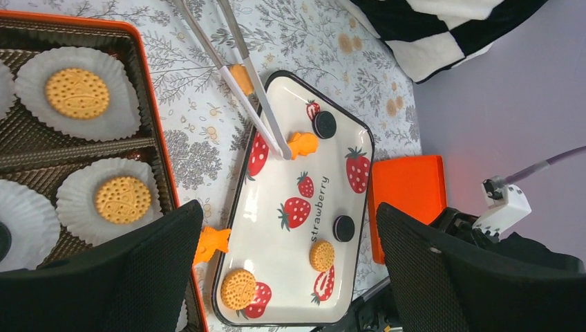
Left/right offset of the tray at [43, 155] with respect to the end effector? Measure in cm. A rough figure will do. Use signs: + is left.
20
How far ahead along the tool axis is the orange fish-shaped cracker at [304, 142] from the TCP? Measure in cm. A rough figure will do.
24
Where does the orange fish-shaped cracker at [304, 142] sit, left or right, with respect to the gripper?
right
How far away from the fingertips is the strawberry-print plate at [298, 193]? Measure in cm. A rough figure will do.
31
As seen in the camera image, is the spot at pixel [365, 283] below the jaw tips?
yes
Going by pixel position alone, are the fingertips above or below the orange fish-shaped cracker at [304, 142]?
below
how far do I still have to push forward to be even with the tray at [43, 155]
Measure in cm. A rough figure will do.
8
